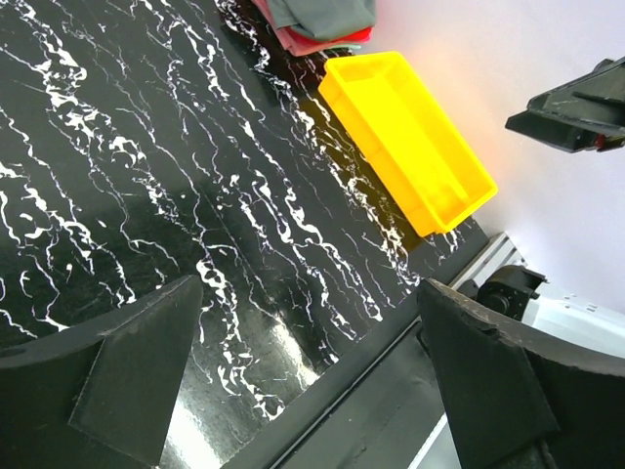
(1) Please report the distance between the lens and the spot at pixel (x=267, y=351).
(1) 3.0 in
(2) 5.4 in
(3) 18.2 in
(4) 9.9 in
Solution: (3)
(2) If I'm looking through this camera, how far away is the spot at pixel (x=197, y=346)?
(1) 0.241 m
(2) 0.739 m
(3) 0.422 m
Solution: (3)
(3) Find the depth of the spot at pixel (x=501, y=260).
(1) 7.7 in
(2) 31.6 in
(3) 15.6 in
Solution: (2)
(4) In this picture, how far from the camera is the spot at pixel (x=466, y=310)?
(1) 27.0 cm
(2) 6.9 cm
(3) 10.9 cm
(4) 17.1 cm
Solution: (3)
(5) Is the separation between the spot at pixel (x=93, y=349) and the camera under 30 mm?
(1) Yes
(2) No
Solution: (2)
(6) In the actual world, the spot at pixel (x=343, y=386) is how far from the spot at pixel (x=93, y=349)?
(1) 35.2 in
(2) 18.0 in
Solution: (2)
